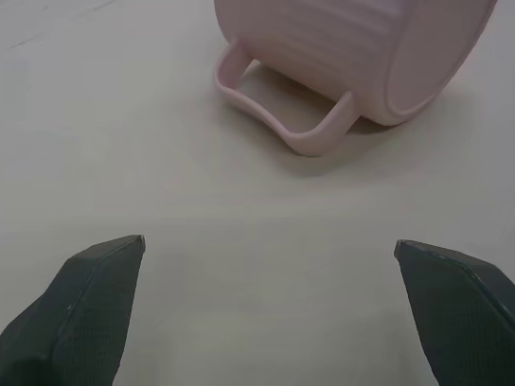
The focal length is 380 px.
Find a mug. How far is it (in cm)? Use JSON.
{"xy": [382, 57], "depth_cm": 12.6}
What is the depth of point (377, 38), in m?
0.122
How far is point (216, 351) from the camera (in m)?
0.113
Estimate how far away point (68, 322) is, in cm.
6.1
